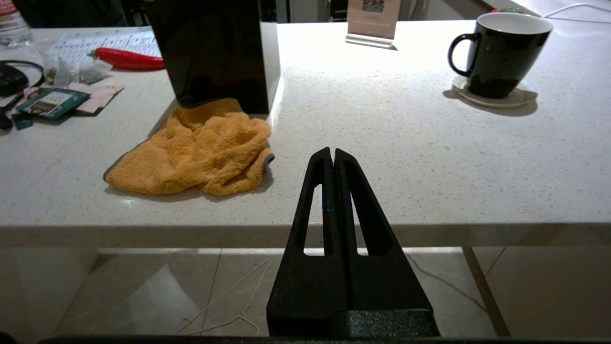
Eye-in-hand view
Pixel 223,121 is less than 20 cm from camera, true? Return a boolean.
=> False
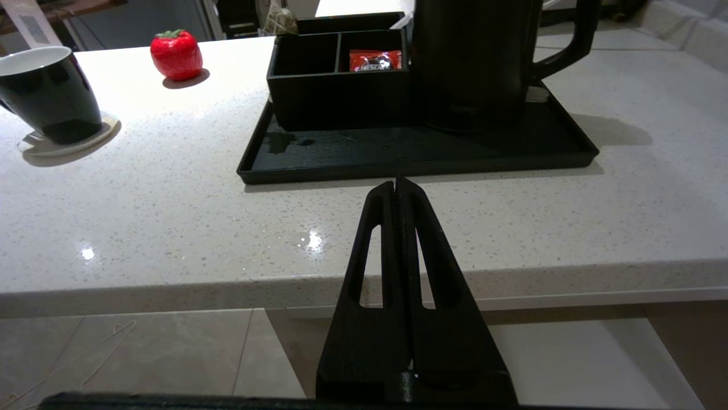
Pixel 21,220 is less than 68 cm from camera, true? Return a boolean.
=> True
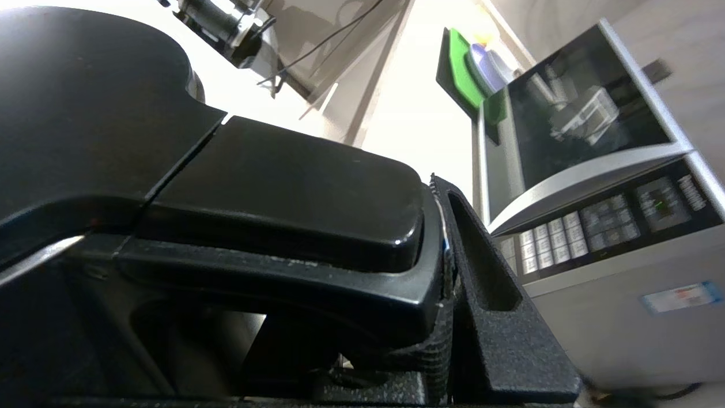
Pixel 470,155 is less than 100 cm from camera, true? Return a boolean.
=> True
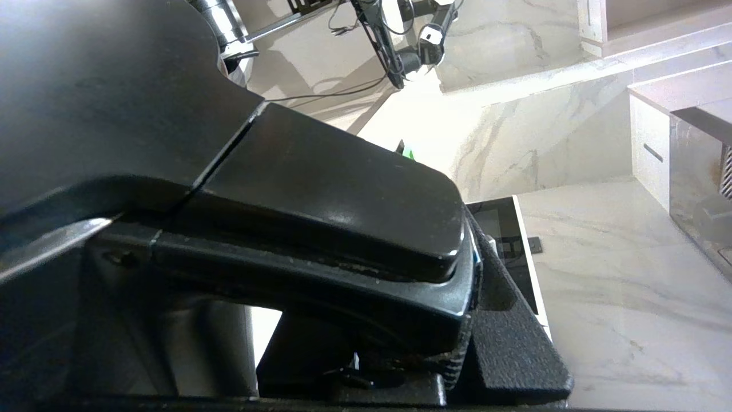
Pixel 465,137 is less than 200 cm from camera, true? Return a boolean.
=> True
